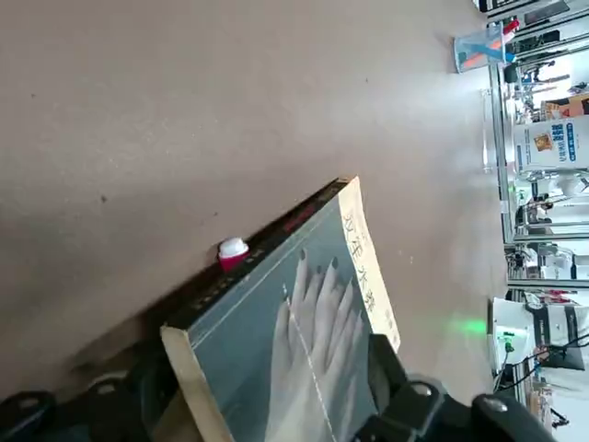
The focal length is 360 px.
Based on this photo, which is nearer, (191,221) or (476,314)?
(191,221)

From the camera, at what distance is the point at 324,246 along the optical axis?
227mm

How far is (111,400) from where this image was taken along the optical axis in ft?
0.311

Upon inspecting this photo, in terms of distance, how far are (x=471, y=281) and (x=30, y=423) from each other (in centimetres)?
89.1

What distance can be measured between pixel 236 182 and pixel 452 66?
0.777 metres

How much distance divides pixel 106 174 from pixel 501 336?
117.4 centimetres

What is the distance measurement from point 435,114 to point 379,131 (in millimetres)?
294

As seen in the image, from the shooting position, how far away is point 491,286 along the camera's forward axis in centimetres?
116.5

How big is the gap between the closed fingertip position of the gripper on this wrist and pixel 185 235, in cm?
6.4

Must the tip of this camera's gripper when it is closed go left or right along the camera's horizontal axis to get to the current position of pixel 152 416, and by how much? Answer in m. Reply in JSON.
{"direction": "left", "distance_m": 0.038}

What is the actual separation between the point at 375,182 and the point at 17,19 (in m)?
0.301

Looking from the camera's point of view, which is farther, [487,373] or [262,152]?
[487,373]

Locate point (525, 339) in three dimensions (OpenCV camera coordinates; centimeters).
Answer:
(65.7, 32.4, 101.1)

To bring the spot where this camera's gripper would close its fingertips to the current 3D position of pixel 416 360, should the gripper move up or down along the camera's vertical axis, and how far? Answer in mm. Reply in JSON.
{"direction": "down", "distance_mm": 118}

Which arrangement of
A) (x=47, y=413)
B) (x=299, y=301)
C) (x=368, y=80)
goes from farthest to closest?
(x=368, y=80)
(x=299, y=301)
(x=47, y=413)

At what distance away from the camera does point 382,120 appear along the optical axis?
0.394 metres

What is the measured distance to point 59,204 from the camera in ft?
0.399

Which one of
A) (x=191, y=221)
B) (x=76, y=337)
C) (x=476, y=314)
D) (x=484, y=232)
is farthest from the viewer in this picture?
(x=484, y=232)

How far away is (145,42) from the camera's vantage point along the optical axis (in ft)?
0.502

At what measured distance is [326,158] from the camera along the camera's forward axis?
0.282m

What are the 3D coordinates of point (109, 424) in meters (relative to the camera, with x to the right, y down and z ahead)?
(-0.042, 0.045, 0.080)

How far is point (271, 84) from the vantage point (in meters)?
0.228

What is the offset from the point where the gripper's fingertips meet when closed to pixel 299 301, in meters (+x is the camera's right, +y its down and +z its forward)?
(0.010, -0.010, 0.036)

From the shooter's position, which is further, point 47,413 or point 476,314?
point 476,314

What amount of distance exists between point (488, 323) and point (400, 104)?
34.07 inches

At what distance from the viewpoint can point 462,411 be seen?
0.320 ft

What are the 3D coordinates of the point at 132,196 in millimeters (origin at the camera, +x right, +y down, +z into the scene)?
(-66, -12, 145)
